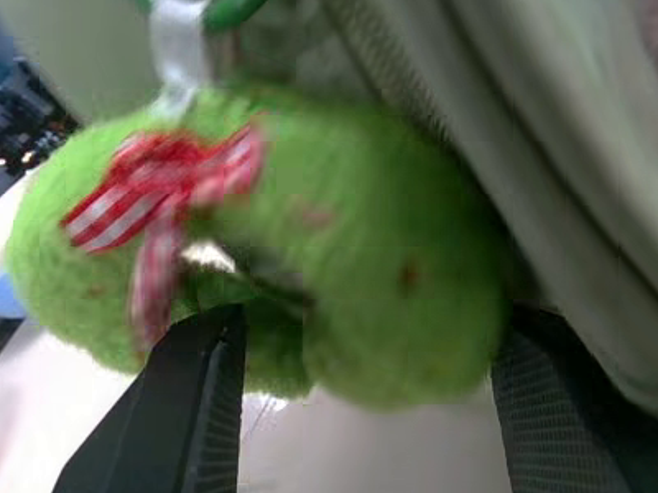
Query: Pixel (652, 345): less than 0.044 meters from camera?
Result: no
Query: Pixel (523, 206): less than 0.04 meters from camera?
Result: no
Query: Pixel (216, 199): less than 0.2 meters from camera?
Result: yes
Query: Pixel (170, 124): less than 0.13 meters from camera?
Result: yes
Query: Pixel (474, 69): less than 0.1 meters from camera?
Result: yes
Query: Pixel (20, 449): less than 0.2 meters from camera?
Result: no
